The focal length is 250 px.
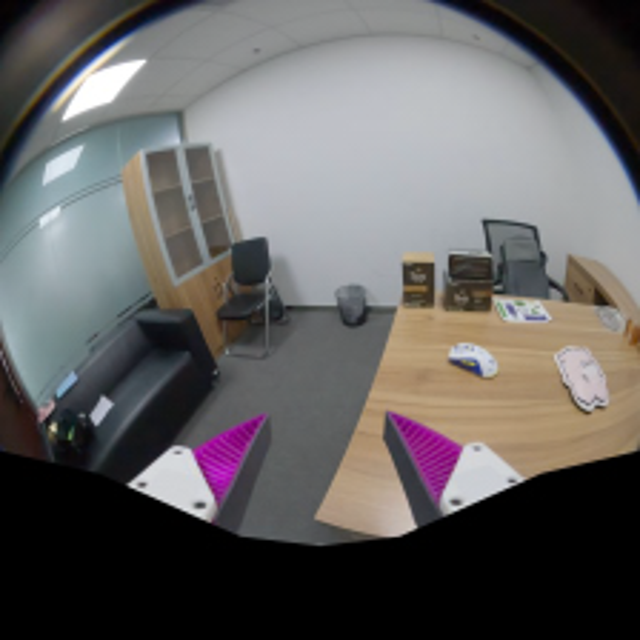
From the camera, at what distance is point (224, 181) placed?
2.03m

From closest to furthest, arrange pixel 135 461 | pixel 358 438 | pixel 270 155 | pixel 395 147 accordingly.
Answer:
pixel 358 438 → pixel 135 461 → pixel 395 147 → pixel 270 155

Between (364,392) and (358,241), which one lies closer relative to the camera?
(364,392)

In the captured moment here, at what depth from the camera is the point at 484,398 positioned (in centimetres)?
38.9

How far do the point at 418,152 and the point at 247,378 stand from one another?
6.747 ft

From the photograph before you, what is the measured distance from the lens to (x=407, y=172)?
4.930 feet

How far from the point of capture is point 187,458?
0.282 feet

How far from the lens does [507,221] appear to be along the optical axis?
111.2 cm

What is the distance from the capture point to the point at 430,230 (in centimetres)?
166.1

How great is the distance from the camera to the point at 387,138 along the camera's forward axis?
1408mm

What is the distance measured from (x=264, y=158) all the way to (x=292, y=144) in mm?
299

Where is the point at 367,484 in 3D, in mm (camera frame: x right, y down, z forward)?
(70, 249, 312)

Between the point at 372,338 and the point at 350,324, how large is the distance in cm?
25.6

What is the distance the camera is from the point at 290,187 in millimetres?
1882

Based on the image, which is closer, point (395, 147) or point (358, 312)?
point (395, 147)

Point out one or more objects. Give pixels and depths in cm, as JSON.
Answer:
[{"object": "black sofa", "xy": [130, 387], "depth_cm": 121.1}, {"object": "bin", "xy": [352, 301], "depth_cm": 195.0}, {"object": "wooden cabinet", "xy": [184, 235], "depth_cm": 167.1}, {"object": "wooden table", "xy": [424, 395], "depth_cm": 44.2}, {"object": "black office chair", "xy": [518, 258], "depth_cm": 102.8}, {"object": "small white mouse", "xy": [472, 361], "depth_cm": 44.7}]

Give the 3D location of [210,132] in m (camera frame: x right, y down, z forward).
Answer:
(-1.107, -1.868, 1.773)

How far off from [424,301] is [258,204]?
189.1 cm
